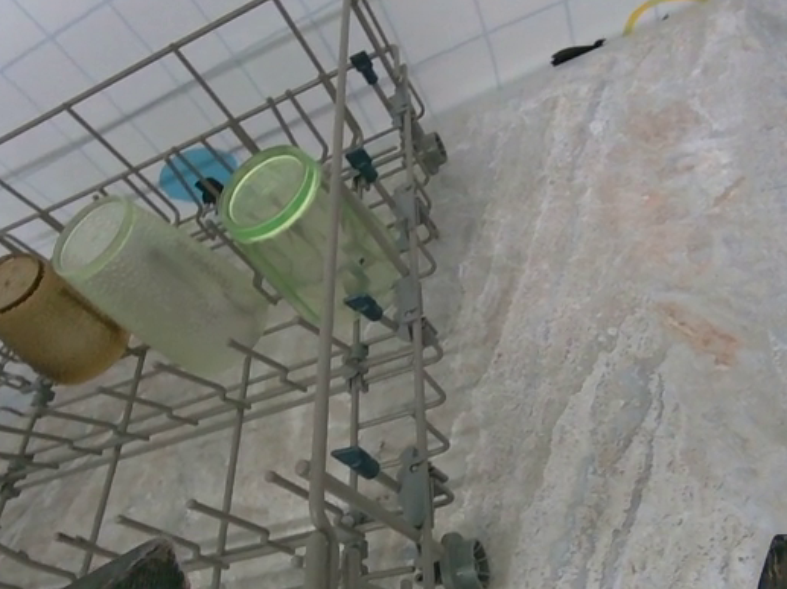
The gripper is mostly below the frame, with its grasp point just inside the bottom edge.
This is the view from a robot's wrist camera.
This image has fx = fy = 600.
> What's the lateral misalignment of the amber-brown cup @ [41, 323] relative to the jaws in inches? No need to be exact.
11 inches left
> Which side of the fingers is the brighter green cup @ [293, 232] on, and how far over in inches? No need to be exact.
4 inches left
> Teleop check — nudging the hand 5.3 inches forward, would it still be short of the brighter green cup @ [293, 232]?
yes
> Estimate the distance between the fingertips and the pale green cup @ [156, 283]. (in inches) No need to be exact.
12 inches
> how far is the amber-brown cup @ [41, 323] in front of gripper along the direction its pointing
(in inches) No need to be exact.
11 inches
